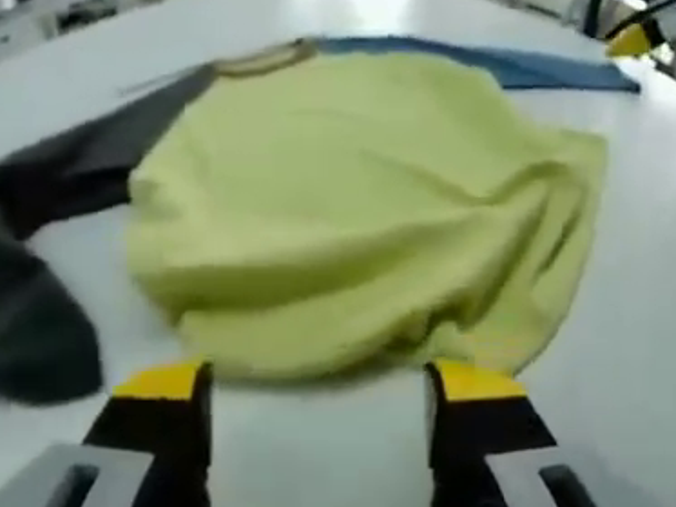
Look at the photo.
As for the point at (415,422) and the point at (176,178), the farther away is the point at (176,178).
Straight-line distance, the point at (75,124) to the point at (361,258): 334 mm.
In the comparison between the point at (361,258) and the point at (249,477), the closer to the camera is the point at (249,477).
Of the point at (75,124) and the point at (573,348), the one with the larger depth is the point at (75,124).
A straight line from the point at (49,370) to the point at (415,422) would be 158 mm long.
